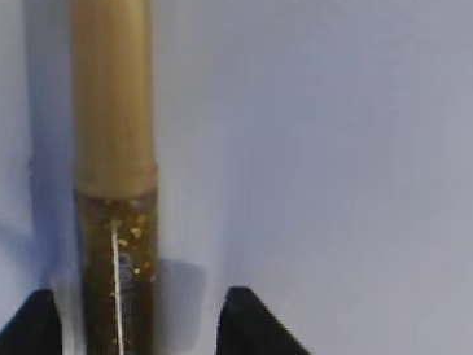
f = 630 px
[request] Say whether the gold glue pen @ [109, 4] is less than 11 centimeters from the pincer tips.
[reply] yep
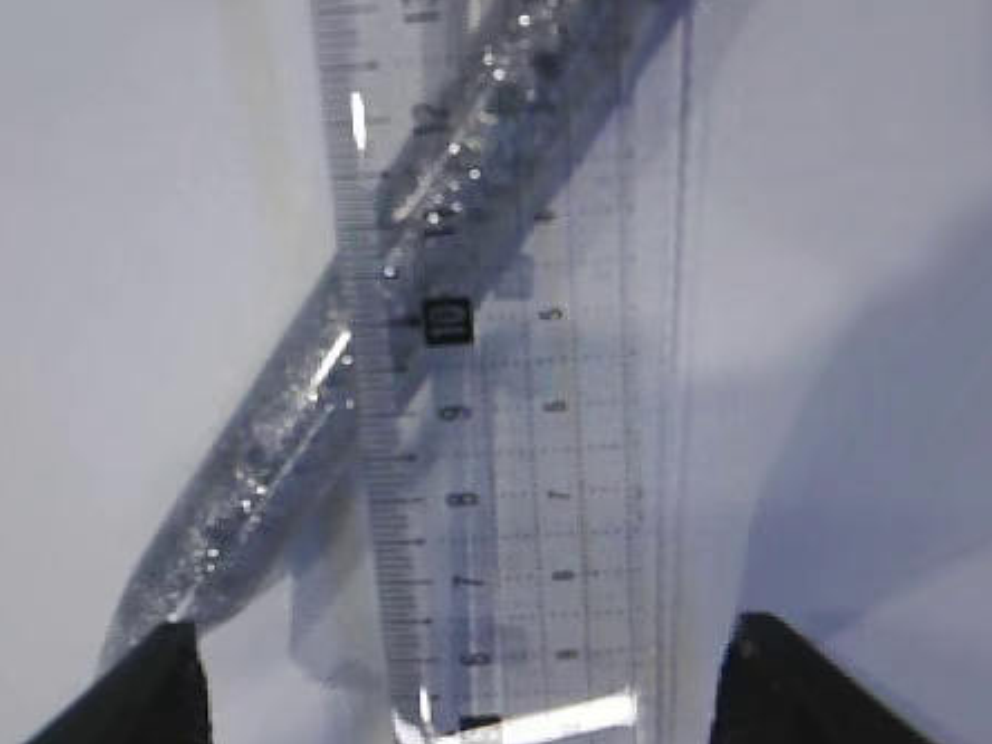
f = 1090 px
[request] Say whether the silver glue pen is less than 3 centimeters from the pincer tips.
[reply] nope
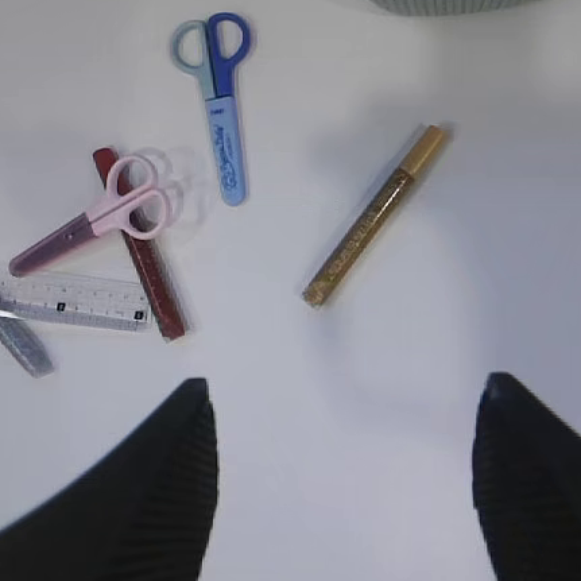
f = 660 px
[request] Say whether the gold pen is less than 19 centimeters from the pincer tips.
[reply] nope
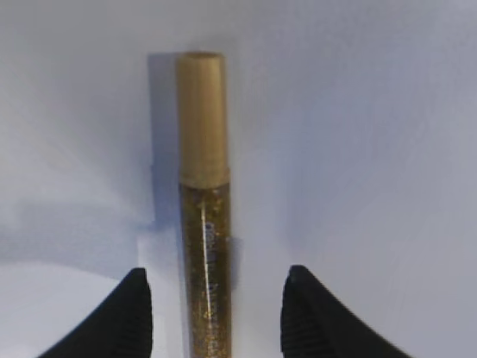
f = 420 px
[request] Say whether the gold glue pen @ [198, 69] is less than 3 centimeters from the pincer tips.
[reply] nope
